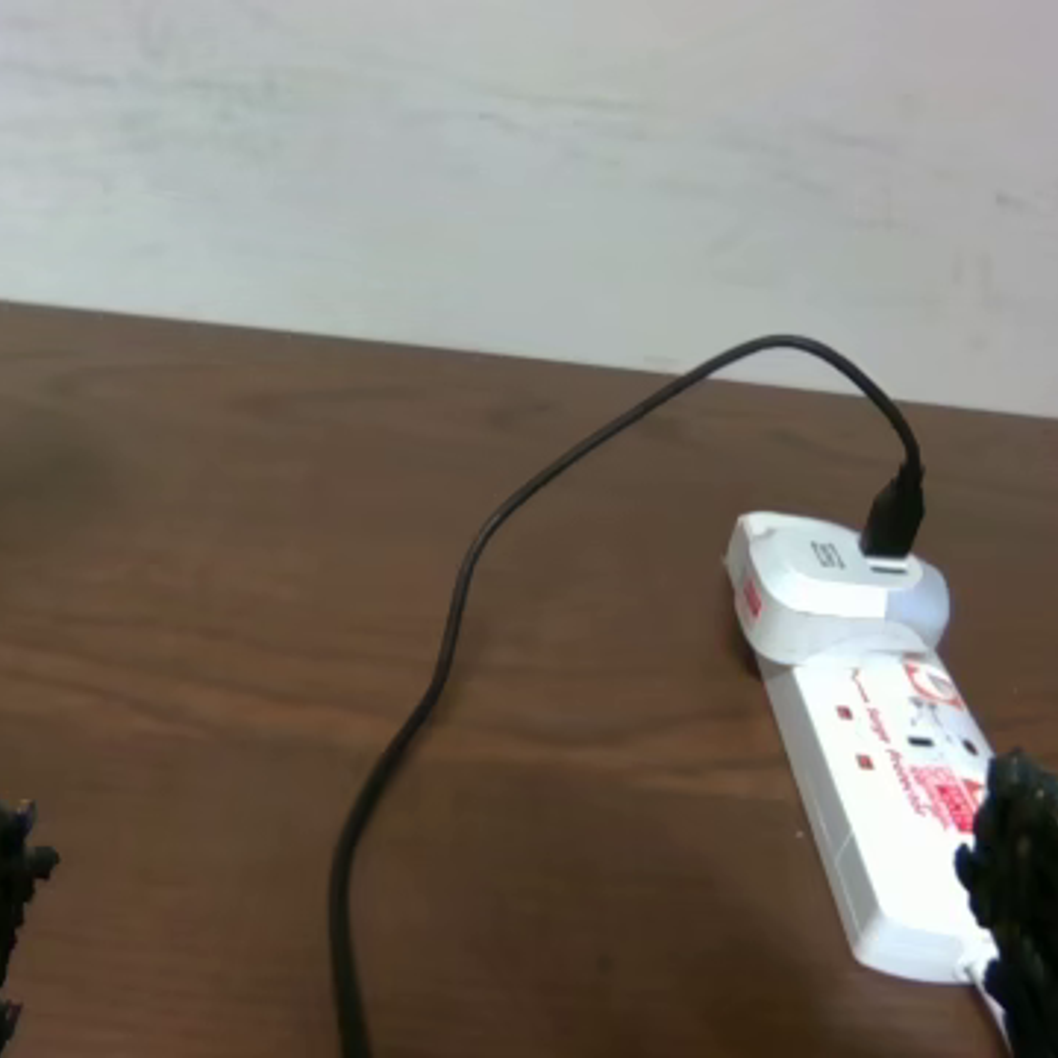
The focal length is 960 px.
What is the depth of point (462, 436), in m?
0.51
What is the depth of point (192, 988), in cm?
24.3
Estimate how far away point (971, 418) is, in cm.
59.9
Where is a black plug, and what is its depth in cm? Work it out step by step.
Location: (894, 518)
Edges: (880, 555), (915, 462)
Size in pixels = √((915 - 880)² + (555 - 462)²) = 99 px
Real size ≈ 3.9 cm
Depth = focal length × real size / size in pixels = 960 × 3.9 / 99 = 37.8 cm
